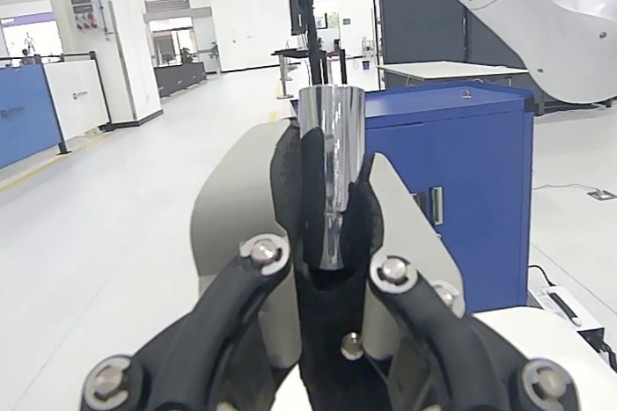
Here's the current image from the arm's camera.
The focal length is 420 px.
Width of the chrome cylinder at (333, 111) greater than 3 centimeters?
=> nope
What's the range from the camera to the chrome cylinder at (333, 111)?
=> 11.7 centimeters
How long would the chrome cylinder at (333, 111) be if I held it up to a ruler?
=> 5.0 centimeters
